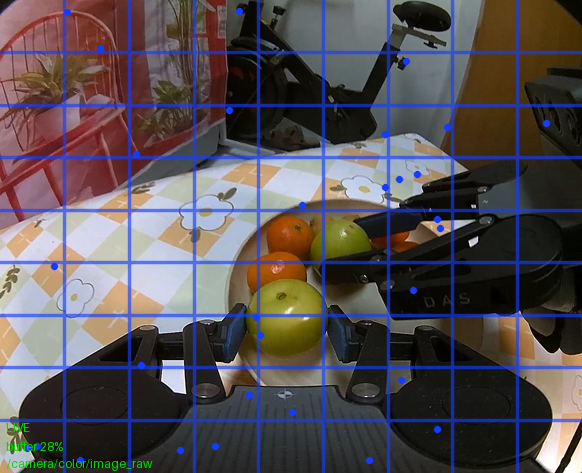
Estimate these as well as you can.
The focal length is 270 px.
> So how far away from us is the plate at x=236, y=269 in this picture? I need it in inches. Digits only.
7.4
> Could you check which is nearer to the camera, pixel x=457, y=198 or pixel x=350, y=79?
pixel x=457, y=198
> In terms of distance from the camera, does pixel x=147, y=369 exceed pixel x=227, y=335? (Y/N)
N
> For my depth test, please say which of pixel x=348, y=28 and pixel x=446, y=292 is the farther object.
pixel x=348, y=28
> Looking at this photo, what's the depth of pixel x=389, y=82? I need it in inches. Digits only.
40.3
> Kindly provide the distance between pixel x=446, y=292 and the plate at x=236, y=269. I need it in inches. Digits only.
5.4
